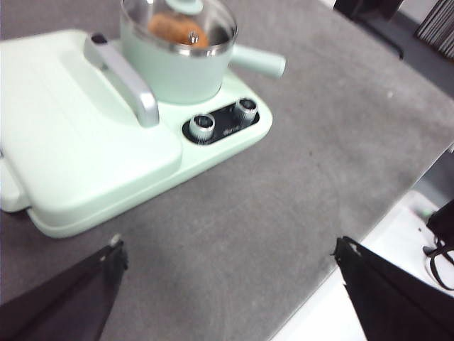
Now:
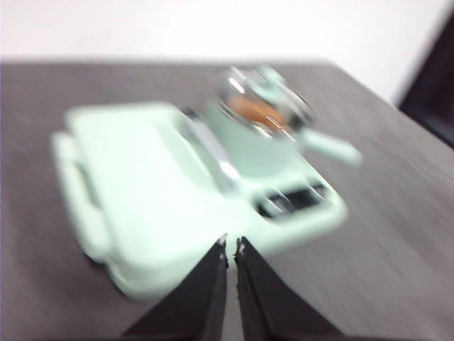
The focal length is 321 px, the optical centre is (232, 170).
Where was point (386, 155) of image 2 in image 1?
[319, 62]
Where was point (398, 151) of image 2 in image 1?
[330, 56]
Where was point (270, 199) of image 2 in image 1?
[198, 124]
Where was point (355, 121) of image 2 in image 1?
[288, 26]
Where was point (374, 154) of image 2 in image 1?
[306, 62]
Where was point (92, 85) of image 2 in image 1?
out of view
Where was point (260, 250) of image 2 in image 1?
[193, 176]
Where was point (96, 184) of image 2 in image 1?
out of view
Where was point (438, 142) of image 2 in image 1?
[369, 42]
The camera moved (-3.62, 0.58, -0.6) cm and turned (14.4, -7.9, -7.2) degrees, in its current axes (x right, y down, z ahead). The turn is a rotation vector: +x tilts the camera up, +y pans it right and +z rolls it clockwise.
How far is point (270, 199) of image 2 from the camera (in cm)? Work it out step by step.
Match in image 1: (198, 124)
Lens distortion: small
With the camera's turn undone = (198, 124) rotated by (-14.4, 7.9, 7.2) degrees = (243, 204)
Disparity in x = 243 - 270 = -27 px
Pixels from centre = 243 - 232 = 11 px
Depth = (focal length * move right - pixels from centre * move ahead) / disparity = (321 * (-3.62) - 11 * (-0.6)) / (-27) = (-1162.02 - (-6.6)) / (-27) = -1155.42 / (-27) = 42.8 cm
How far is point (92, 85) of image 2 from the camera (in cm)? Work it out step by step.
Match in image 1: out of view, so can't triangulate
Depth by eye: about 64.8 cm
